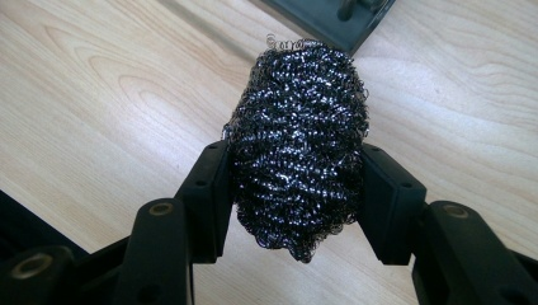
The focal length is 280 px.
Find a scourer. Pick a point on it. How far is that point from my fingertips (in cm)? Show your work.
Where the fingertips would meet: at (290, 168), depth: about 11.2 cm
Scourer: at (296, 130), depth: about 7.0 cm
Forward = object depth - fingertip depth = 7.0 - 11.2 = -4.2 cm
Right of the fingertips: about -0.2 cm
Down from the fingertips: about -1.2 cm
Straight-line distance = sqrt(forward^2 + right^2 + down^2) = sqrt((-4.2)^2 + (-0.2)^2 + (-1.2)^2) = 4.4 cm
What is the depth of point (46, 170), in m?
0.231
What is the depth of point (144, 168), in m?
0.221
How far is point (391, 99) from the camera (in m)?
0.198
